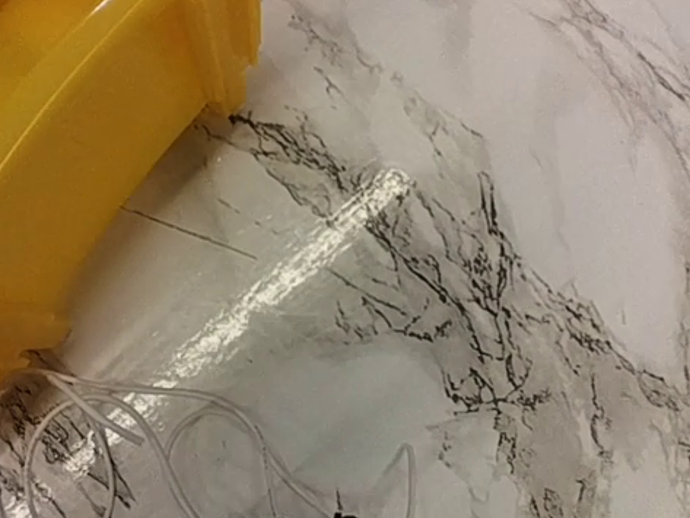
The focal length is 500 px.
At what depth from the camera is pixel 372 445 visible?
0.478 feet

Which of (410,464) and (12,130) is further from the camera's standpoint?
(410,464)

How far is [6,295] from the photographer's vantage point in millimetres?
98

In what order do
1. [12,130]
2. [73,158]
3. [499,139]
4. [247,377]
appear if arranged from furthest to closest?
[499,139]
[247,377]
[73,158]
[12,130]

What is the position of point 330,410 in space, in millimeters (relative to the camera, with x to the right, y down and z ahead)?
(-4, 45, 146)

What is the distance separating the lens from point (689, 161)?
18.1 cm

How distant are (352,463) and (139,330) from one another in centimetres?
7.6

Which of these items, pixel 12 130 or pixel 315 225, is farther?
pixel 315 225

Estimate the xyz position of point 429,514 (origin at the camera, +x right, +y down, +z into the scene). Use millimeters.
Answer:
(28, 81, 145)

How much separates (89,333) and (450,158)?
128 millimetres

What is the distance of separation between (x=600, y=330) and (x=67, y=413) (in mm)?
180

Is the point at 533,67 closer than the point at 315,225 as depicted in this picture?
No

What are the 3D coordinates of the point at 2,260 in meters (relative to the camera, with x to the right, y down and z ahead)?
(-0.070, 0.000, 0.087)

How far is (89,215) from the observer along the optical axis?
0.122 m

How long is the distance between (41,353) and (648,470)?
22.0cm

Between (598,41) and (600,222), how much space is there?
81 mm

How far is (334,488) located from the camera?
0.142m

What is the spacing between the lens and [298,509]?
5.50 inches

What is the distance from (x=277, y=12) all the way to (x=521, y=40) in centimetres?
9.3

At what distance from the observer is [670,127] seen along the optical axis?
182mm

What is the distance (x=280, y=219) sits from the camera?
15.2cm

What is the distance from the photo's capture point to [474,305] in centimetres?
15.7

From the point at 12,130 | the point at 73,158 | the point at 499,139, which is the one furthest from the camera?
the point at 499,139
